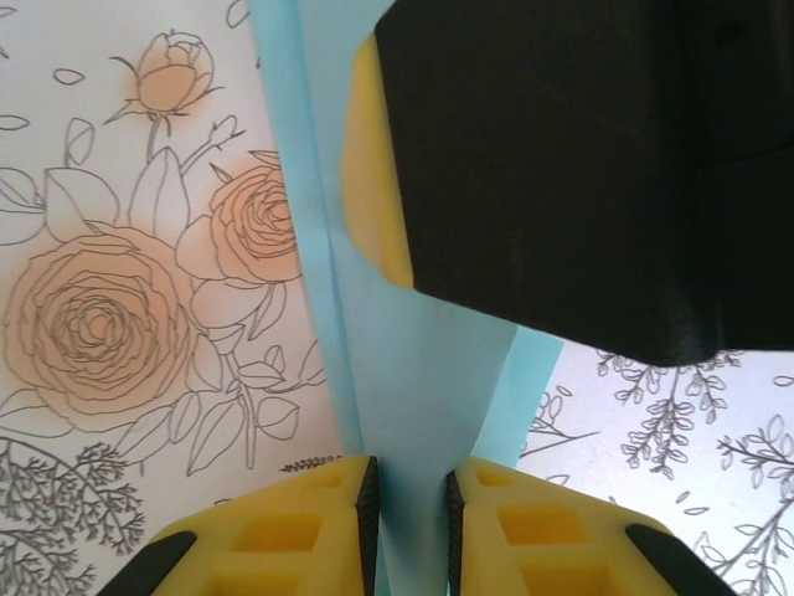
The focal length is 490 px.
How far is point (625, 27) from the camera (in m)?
0.04
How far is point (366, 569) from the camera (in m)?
0.07
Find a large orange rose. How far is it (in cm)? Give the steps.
Position in the image: (103, 334)
Edge pixels: (20, 378), (189, 280)
Span in pixels = √((189 − 20)² + (378 − 280)²) = 195 px
Actual span ≈ 3.9 cm
Depth = focal length × actual span / span in pixels = 490 × 3.9 / 195 = 9.8 cm
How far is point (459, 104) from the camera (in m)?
0.05
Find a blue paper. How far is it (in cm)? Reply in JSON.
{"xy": [431, 378], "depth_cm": 9.9}
